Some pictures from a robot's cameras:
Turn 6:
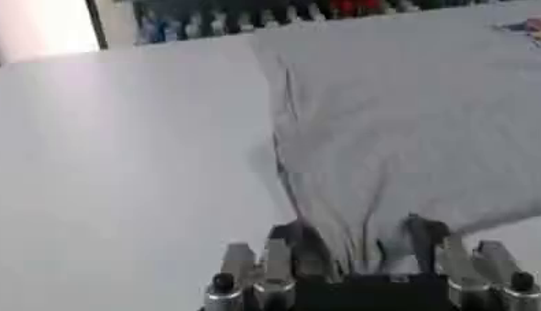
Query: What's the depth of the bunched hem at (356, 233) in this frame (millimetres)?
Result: Depth: 224 mm.
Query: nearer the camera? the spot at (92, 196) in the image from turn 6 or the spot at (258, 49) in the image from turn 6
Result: I'd say the spot at (92, 196) in the image from turn 6.
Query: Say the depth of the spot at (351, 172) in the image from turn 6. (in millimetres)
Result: That's 270 mm.
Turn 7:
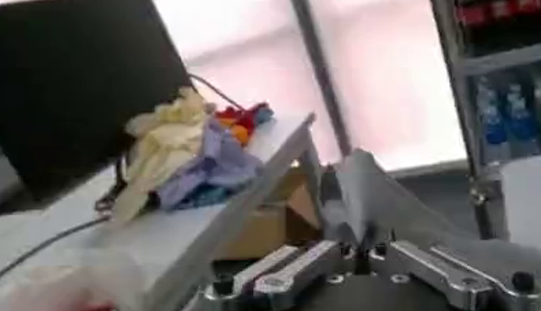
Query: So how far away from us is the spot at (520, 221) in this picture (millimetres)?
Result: That's 423 mm.
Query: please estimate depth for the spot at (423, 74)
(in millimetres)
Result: Approximately 1910 mm.
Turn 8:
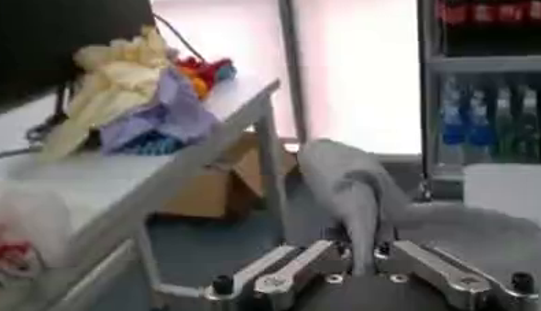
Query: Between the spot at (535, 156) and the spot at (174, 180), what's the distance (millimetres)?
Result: Around 1022 mm.
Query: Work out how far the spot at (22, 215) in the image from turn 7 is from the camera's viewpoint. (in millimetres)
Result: 1124 mm.
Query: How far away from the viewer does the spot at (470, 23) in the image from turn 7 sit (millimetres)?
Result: Estimated at 1156 mm.
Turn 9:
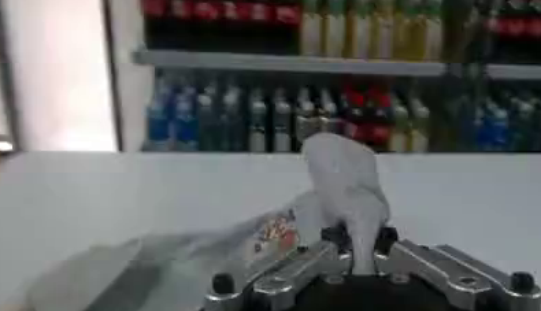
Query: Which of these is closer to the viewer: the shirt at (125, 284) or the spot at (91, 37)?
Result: The shirt at (125, 284) is nearer.
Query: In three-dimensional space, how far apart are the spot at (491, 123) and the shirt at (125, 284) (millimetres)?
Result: roughly 1303 mm
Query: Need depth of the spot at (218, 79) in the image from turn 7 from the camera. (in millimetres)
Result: Around 2340 mm.
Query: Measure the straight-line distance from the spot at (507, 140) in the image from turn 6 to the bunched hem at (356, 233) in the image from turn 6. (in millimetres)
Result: ~135 mm
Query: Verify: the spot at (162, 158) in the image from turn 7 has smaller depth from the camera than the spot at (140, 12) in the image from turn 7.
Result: yes
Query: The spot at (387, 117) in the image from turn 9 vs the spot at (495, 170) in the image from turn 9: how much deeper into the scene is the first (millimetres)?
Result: The spot at (387, 117) in the image from turn 9 is farther by 807 mm.
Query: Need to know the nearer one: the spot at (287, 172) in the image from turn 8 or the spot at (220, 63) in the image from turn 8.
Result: Pretty sure it's the spot at (220, 63) in the image from turn 8.
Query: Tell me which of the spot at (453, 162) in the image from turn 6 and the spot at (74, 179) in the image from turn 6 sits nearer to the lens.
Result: the spot at (453, 162) in the image from turn 6
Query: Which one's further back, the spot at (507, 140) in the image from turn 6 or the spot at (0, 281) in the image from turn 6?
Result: The spot at (507, 140) in the image from turn 6 is the farther one.
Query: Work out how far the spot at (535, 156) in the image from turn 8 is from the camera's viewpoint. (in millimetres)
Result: 1208 mm.
